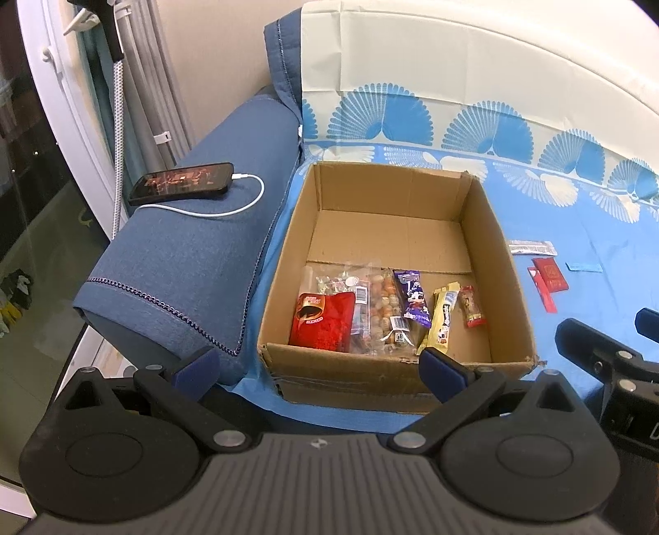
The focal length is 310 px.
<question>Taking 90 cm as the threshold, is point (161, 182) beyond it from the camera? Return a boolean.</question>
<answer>false</answer>
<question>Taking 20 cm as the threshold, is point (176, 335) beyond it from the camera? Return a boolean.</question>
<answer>true</answer>
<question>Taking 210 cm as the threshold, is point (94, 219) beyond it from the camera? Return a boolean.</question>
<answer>false</answer>
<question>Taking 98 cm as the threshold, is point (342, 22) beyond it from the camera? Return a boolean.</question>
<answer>false</answer>
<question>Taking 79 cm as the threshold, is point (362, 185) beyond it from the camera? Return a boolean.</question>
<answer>false</answer>
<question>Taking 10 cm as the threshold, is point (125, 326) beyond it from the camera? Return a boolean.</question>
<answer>true</answer>
